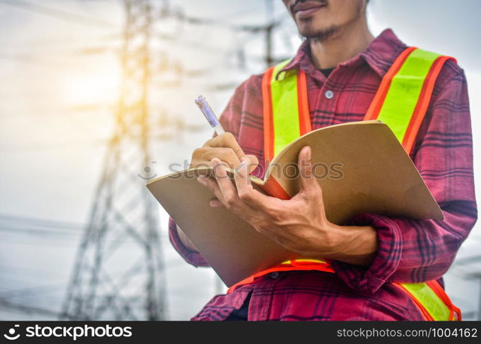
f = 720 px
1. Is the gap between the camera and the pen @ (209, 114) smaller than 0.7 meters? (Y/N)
N
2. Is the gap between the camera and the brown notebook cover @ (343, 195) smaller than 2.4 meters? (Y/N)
Y
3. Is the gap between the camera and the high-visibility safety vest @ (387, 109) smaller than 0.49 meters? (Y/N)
N
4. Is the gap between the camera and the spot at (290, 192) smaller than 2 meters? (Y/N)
Y
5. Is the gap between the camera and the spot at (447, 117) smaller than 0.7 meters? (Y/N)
N
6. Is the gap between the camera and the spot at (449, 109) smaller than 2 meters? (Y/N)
Y
